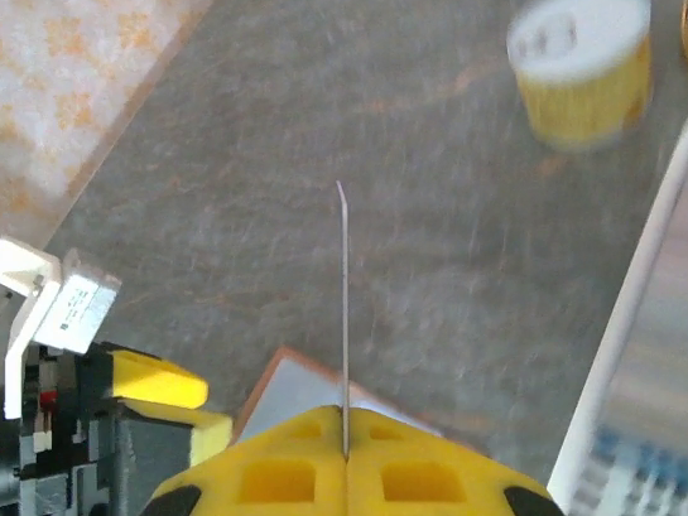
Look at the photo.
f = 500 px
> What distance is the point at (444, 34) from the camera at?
41.6 cm
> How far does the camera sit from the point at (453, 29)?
41.4 cm
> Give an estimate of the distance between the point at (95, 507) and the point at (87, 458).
2.4 cm
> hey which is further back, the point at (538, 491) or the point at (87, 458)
The point at (87, 458)
